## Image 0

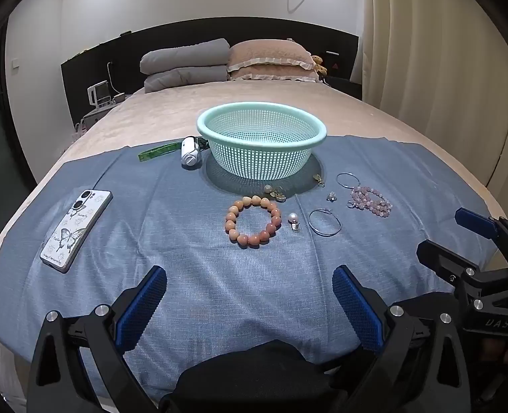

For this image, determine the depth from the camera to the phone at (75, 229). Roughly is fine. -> about 219 mm
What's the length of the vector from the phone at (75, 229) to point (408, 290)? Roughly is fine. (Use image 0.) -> about 462 mm
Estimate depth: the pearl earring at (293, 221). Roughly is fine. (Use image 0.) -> about 243 mm
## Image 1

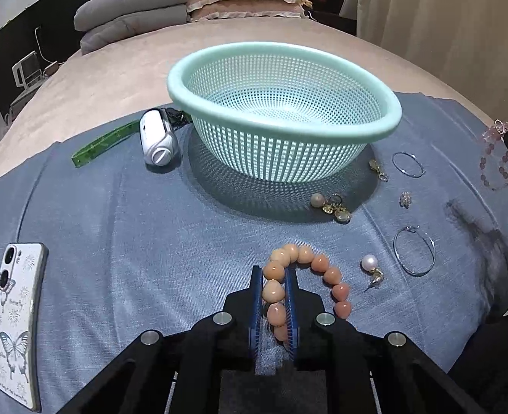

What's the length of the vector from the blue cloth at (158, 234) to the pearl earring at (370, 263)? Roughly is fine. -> about 157 mm
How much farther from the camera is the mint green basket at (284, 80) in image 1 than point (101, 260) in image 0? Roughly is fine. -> 70 mm
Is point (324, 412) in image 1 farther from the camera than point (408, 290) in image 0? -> no
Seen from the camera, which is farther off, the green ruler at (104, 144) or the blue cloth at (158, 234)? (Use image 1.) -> the green ruler
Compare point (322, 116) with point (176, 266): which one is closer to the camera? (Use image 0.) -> point (176, 266)
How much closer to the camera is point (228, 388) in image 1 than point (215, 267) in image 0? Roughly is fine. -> 97 mm
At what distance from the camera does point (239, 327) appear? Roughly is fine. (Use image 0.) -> about 164 mm
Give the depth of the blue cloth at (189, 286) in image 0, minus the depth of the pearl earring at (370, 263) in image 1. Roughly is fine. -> 39 mm
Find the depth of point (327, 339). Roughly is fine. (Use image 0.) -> about 153 mm
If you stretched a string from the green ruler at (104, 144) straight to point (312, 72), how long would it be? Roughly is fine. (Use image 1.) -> about 261 mm
